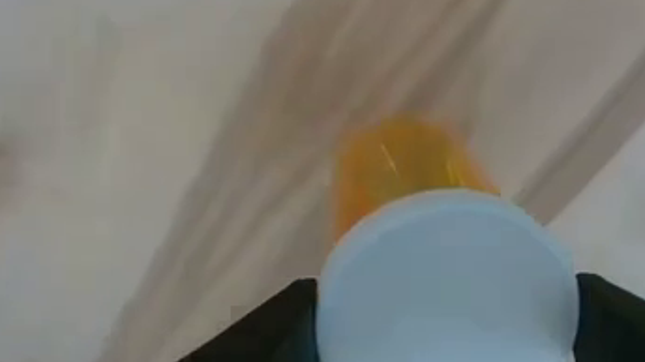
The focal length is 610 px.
- how far away is the surface at (10, 276) from the camera in this shot
- About 7.8 in.
- Taking the surface at (407, 321) as the closer one, how much farther is the surface at (287, 70)?
- Roughly 2.5 in farther from the camera.
- Estimate the distance that separates the surface at (287, 70) and the surface at (512, 280).
- About 3.7 in, straight-line.
- Say the depth of the surface at (512, 280).
- About 4.2 in from the camera.
- How far into the scene is the surface at (94, 15), counting from the camera?
- I'd say 6.7 in.
- Estimate the distance from the camera to the surface at (70, 100).
- I'd say 7.0 in.
- distance from camera to the surface at (360, 297)?
- Its depth is about 4.3 in.
